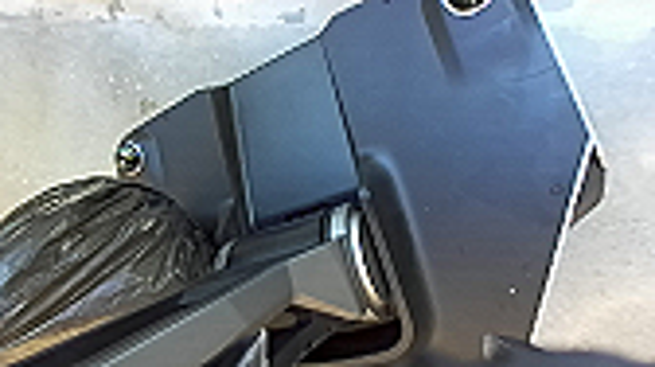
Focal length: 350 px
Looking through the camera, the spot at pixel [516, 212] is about 360 millimeters away.
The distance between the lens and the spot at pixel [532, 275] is 352 millimeters.
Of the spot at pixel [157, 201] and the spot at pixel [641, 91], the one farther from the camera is the spot at pixel [641, 91].
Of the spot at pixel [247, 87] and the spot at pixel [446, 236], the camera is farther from the spot at pixel [247, 87].
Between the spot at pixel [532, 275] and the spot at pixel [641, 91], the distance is 439 millimeters.
